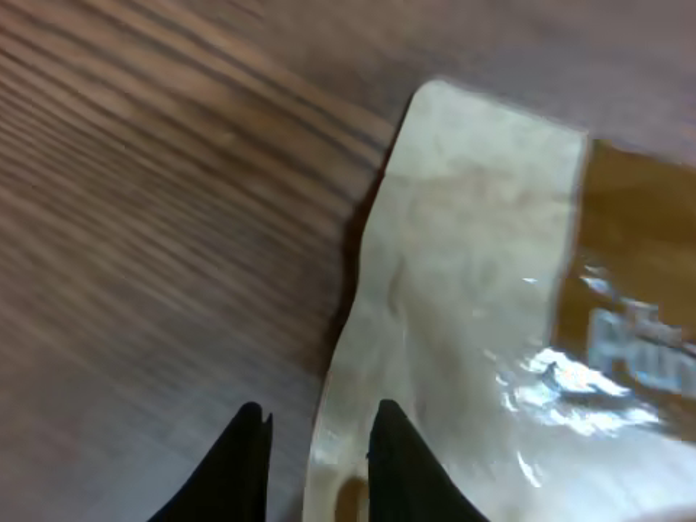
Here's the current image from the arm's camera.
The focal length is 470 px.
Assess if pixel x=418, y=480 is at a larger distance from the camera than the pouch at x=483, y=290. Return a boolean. false
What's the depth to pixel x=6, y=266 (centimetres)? 12.5 cm
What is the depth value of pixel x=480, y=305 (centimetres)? 10.6 cm
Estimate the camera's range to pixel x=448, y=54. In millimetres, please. 121 mm
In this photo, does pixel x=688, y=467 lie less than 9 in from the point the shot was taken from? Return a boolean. true
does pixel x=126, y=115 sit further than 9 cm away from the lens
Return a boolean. true
